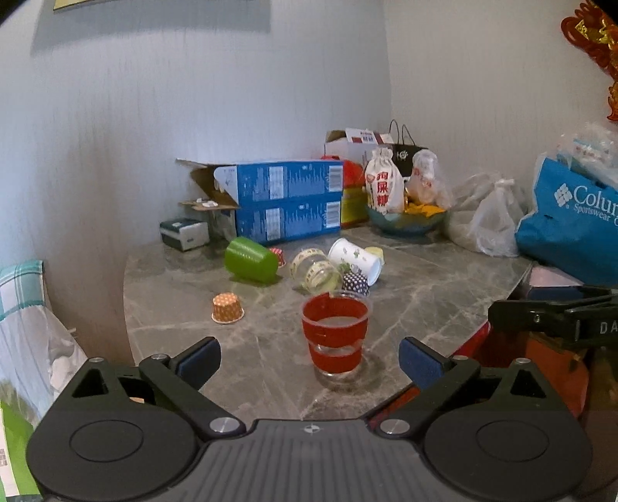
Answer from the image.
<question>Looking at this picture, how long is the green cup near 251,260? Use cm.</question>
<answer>around 10.1 centimetres</answer>
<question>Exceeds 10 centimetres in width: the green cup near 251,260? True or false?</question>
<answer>False.</answer>
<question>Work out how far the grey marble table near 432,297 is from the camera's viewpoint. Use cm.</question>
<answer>43.8 centimetres.</answer>
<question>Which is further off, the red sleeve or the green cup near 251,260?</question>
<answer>The green cup is further.</answer>
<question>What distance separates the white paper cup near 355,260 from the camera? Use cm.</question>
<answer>About 46.7 centimetres.</answer>
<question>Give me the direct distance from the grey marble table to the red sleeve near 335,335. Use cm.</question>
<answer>About 25.2 centimetres.</answer>
